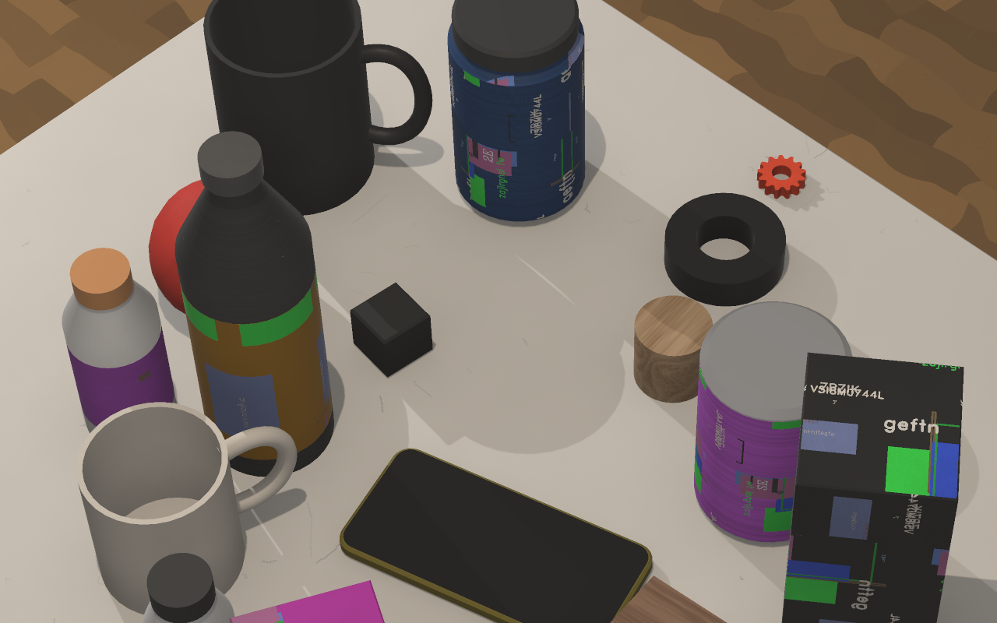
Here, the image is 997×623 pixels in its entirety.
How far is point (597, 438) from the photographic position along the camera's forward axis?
1407 millimetres

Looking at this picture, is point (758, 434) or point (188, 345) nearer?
point (758, 434)

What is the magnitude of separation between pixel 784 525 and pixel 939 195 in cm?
119.5

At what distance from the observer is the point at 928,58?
8.543 ft

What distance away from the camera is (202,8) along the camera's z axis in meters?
2.677

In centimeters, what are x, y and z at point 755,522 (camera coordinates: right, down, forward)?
(12.8, 10.6, 134.5)

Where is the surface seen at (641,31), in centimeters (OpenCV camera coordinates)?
(8.5, -16.6, 159.8)

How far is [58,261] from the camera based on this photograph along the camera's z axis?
4.907 ft

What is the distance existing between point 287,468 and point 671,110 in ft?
1.144

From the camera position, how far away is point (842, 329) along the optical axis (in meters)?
1.449

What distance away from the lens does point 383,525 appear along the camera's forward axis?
1365 millimetres

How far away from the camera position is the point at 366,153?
151.3cm

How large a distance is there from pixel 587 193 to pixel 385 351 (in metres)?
0.171

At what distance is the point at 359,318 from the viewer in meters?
1.425

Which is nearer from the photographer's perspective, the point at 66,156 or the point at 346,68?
the point at 346,68

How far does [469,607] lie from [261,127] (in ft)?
0.979

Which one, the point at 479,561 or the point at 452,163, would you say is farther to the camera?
the point at 452,163
